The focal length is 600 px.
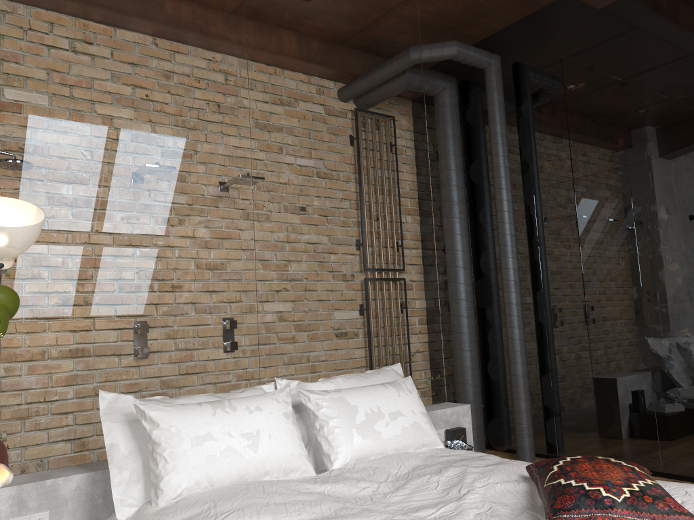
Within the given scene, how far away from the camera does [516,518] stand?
78.1 inches

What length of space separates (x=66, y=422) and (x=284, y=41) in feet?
7.88

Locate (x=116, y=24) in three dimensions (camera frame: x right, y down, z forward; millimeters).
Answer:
(-1149, -1179, 3000)

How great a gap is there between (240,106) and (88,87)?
0.81 metres

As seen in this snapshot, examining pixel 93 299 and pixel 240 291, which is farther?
pixel 240 291

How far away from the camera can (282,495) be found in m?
2.22

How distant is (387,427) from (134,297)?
1371 millimetres

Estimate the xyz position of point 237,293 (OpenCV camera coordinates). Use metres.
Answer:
(-0.59, 0.18, 3.22)

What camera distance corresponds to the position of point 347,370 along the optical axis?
3.59m

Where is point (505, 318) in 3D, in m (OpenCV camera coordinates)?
(1.18, 0.44, 4.47)

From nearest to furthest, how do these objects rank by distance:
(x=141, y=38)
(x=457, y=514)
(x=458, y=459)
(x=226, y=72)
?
(x=457, y=514), (x=458, y=459), (x=141, y=38), (x=226, y=72)

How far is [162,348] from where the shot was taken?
294 centimetres

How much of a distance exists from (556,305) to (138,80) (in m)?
3.18

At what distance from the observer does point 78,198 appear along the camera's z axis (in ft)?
9.15

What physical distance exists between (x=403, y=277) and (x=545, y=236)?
1273 mm

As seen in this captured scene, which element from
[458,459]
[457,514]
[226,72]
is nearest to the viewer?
[457,514]

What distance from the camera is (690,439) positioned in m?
3.65

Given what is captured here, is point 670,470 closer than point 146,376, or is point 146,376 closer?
point 146,376

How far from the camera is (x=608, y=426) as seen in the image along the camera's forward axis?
160 inches

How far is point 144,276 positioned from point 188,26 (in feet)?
4.54

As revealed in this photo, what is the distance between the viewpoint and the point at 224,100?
3313mm

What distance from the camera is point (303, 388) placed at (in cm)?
306

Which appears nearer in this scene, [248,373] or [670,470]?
[248,373]
